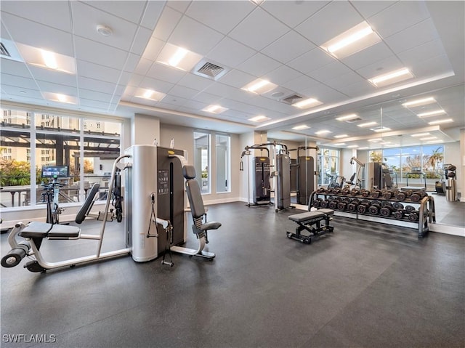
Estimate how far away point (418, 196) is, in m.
4.453
